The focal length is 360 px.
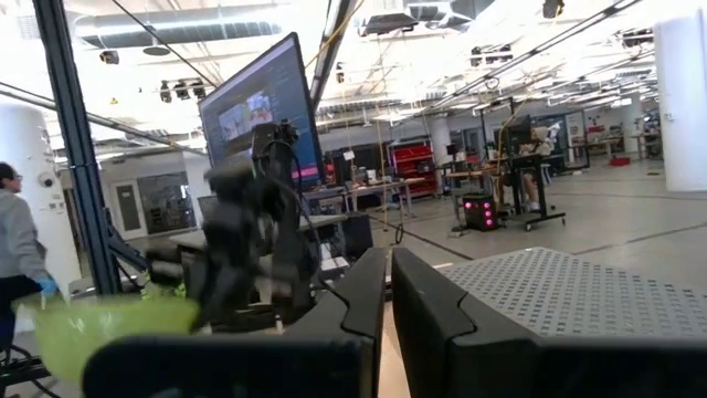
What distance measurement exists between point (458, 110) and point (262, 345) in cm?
613.7

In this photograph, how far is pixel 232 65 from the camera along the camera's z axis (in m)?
4.787

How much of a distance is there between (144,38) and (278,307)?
3.696 meters

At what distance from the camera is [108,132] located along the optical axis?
15.827 feet

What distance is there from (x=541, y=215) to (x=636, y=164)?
8.976 ft

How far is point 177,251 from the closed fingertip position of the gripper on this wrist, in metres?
0.388

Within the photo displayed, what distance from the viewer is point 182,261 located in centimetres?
42.0

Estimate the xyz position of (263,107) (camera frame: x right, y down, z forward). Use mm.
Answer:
(-279, -286, 1106)

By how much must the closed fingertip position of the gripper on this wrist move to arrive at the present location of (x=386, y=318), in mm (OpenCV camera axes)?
(50, 205, 577)

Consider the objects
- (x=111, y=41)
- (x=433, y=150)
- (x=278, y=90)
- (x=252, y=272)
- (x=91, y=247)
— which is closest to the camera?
(x=252, y=272)

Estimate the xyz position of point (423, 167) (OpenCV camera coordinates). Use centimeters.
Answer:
(111.7, -54.3, 582.7)

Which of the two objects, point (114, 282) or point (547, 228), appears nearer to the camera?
point (114, 282)

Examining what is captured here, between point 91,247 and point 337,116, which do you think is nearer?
point 91,247

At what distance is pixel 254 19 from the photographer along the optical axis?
344.9 centimetres

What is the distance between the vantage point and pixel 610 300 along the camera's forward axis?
1.086ft

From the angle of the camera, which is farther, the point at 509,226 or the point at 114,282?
the point at 509,226

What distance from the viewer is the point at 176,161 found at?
5138mm

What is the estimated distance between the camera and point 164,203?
5036mm

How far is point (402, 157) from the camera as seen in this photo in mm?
5751

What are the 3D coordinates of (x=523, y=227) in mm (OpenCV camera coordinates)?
(2205, 339, 4704)

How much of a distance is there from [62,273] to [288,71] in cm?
385.9

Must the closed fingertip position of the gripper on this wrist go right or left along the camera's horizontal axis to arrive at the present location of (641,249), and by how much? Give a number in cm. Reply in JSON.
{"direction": "right", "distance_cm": 261.5}

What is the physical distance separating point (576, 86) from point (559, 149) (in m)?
1.032

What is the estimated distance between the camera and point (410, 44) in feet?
17.295

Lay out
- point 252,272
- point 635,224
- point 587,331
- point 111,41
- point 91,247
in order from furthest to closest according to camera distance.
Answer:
point 635,224 > point 111,41 > point 91,247 > point 252,272 > point 587,331

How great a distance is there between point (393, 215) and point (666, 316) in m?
5.677

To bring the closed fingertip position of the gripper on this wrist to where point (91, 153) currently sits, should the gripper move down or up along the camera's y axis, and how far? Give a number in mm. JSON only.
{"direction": "up", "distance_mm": 109}
